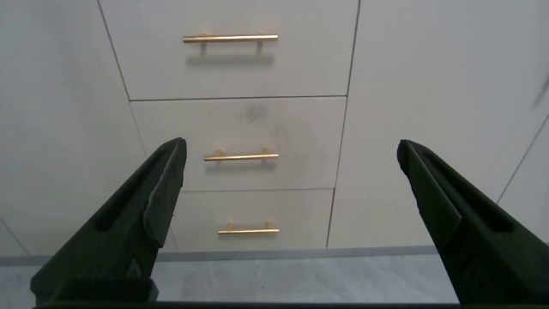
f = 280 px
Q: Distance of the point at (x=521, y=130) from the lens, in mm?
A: I'd say 572 millimetres.
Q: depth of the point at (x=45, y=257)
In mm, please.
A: 798 millimetres or so.
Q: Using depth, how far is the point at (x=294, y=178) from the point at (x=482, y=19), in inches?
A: Straight line: 17.1 inches.
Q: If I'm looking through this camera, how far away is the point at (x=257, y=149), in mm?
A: 584 millimetres or so.
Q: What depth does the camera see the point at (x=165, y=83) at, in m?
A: About 0.496 metres from the camera.
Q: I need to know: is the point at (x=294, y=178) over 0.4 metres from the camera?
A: yes
